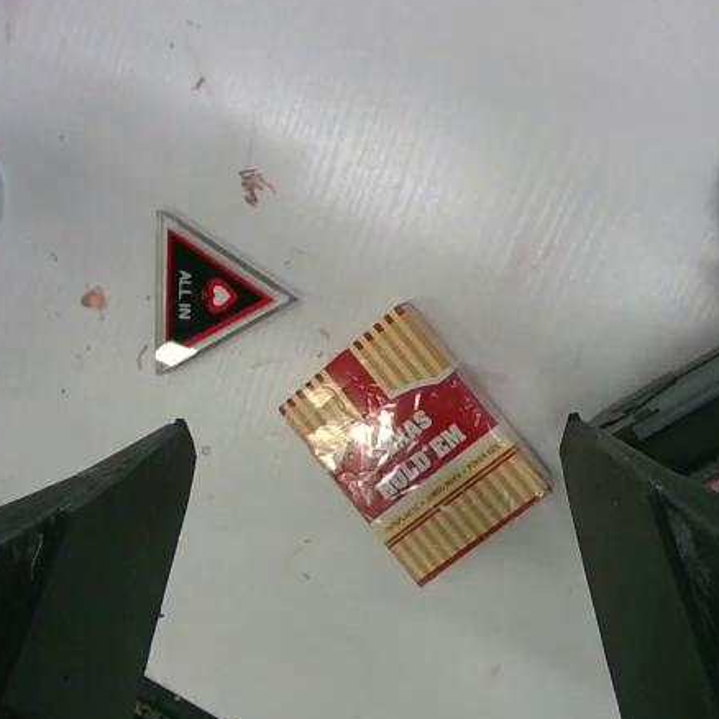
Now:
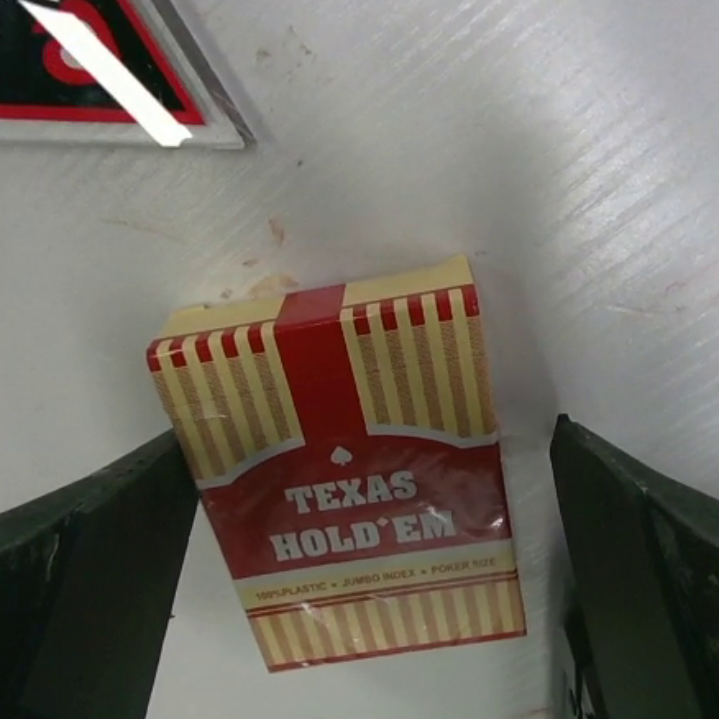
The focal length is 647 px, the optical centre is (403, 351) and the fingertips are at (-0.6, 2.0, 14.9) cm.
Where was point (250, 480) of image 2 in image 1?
[350, 454]
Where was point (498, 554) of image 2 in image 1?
[496, 439]
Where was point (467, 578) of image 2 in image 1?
[490, 464]
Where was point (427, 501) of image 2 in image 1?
[440, 424]
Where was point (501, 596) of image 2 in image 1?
[517, 468]
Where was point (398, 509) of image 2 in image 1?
[428, 436]
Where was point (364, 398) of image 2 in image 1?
[378, 380]
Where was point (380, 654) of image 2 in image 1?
[474, 544]
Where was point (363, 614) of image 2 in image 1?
[449, 517]
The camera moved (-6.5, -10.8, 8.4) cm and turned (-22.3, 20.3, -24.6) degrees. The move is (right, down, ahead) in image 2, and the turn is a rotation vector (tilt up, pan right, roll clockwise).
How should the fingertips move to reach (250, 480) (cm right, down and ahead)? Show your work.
In image 1: (350, 454)
Lens distortion: small
Without the rotation = (350, 454) rotated by (22.3, -20.3, 24.6) degrees = (115, 110)
Disparity in y = 110 − 480 = -370 px
Pixels from centre = 110 − 351 = -241 px
Depth = (focal length × move down − pixels from centre × move ahead) ÷ disparity = (647 × (-10.8) − (-241) × 8.4) ÷ (-370) = (-6987.6 − (-2024.4)) ÷ (-370) = -4963.2 ÷ (-370) = 13.4 cm
Right of the camera = (x − centre x) × depth ÷ focal length = (250 − 403) × 13.4 ÷ 647 = -3.2 cm
Down from the camera = (y − centre y) × depth ÷ focal length = (480 − 351) × 13.4 ÷ 647 = 2.7 cm
From the fingertips = (right, down, depth) − fingertips = (-3.2, 2.7, 13.4) − (-0.6, 2.0, 14.9) = (-2.6, 0.7, -1.5) cm
Between the fingers? maybe
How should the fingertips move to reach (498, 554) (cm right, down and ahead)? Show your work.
In image 1: (496, 439)
Lens distortion: small
Without the rotation = (496, 439) rotated by (22.3, -20.3, 24.6) degrees = (277, 169)
Disparity in y = 169 − 554 = -385 px
Pixels from centre = 169 − 351 = -182 px
Depth = (focal length × move down − pixels from centre × move ahead) ÷ disparity = (647 × (-10.8) − (-182) × 8.4) ÷ (-385) = (-6987.6 − (-1528.8)) ÷ (-385) = -5458.8 ÷ (-385) = 14.2 cm
Right of the camera = (x − centre x) × depth ÷ focal length = (498 − 403) × 14.2 ÷ 647 = 2.1 cm
Down from the camera = (y − centre y) × depth ÷ focal length = (554 − 351) × 14.2 ÷ 647 = 4.5 cm
From the fingertips = (right, down, depth) − fingertips = (2.1, 4.5, 14.2) − (-0.6, 2.0, 14.9) = (2.7, 2.5, -0.7) cm
Between the fingers? maybe
